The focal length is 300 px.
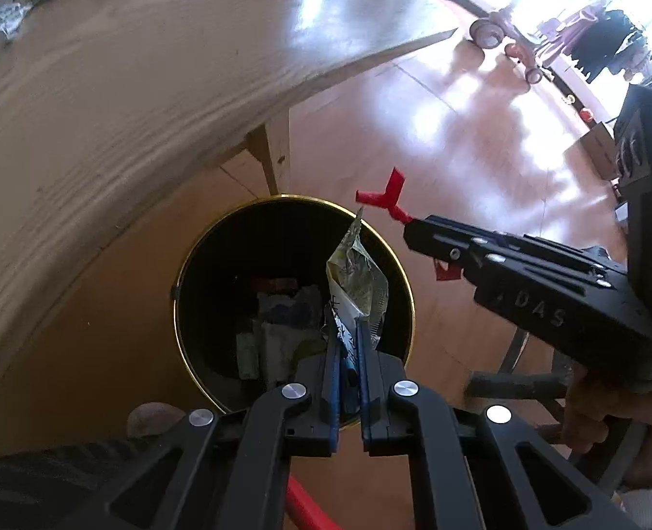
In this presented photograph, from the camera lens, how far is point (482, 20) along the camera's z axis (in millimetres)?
1277

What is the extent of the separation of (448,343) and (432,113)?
2.613 ft

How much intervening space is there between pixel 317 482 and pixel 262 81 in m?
0.644

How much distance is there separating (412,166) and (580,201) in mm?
1297

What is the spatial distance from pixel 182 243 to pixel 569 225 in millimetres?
1573

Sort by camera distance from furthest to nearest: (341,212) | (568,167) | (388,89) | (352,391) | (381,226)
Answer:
1. (568,167)
2. (388,89)
3. (381,226)
4. (341,212)
5. (352,391)

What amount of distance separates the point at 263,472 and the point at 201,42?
177 millimetres

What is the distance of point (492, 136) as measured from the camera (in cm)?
103.9

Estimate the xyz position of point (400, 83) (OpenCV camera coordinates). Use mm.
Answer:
(269, -679, 939)

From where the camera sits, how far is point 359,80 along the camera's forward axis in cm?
86.7

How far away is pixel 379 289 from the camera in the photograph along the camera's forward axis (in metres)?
0.148

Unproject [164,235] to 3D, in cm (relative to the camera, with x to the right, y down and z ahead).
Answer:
(-33.2, -5.8, 54.7)

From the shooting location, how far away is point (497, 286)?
11.3cm

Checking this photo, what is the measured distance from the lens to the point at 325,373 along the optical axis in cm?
8.8

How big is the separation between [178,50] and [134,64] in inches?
0.94

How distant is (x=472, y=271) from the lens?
140 mm

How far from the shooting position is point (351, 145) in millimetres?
753

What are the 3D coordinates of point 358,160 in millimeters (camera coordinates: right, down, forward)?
(84, -274, 744)

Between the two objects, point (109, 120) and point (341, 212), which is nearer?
point (109, 120)

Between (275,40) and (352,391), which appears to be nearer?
(352,391)

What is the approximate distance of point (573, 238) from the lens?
1.038 m

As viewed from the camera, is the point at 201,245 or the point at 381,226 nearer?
the point at 201,245

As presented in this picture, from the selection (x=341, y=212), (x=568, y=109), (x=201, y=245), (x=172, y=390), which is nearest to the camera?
(x=201, y=245)
